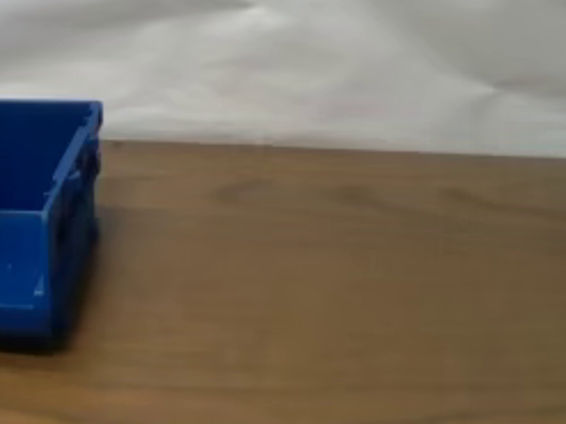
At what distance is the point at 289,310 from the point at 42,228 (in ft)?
0.502

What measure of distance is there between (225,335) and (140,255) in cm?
9.3

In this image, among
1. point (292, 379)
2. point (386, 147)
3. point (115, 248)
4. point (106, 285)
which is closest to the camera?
point (292, 379)

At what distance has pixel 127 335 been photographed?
392 mm

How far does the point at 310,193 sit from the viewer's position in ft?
1.843

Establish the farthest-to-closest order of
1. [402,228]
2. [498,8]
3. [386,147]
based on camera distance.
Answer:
[386,147], [498,8], [402,228]

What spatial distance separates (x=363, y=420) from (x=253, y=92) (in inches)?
12.46

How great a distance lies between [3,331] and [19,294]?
6.1cm

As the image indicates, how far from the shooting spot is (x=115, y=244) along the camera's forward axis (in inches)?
18.68

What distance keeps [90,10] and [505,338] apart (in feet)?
1.206

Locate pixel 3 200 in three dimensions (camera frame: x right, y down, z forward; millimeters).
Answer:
(-187, -8, 480)

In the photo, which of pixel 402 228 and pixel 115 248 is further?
pixel 402 228

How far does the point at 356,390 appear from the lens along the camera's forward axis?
37.6 cm

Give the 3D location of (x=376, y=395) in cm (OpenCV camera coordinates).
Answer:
(4.3, 8.8, 37.4)

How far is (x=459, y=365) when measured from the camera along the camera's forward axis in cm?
40.4

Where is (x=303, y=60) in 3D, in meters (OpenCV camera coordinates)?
(0.013, -0.116, 0.595)

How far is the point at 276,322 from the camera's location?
41.8 cm

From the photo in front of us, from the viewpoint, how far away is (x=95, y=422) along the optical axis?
33.3 centimetres

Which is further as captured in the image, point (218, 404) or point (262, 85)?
point (262, 85)

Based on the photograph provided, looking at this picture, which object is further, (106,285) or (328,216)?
(328,216)

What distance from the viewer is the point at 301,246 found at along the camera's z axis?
49.4cm

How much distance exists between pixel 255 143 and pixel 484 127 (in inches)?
6.99

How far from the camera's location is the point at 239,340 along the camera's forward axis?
0.399 metres
